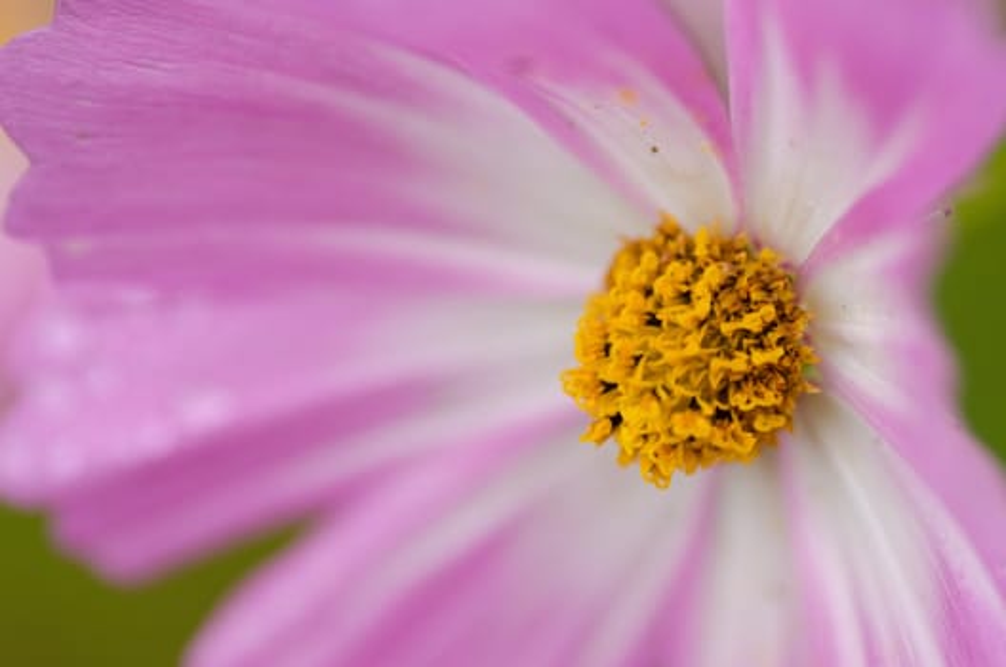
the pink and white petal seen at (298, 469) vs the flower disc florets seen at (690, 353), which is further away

the pink and white petal

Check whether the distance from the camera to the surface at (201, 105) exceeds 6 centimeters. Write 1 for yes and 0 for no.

1

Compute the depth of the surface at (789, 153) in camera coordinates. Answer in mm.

approx. 123 millimeters

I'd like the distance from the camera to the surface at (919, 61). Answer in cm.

approx. 10.8 centimeters

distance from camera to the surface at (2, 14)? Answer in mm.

approx. 191 millimeters

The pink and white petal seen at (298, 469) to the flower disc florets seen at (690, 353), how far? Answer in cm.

approx. 3.4 centimeters

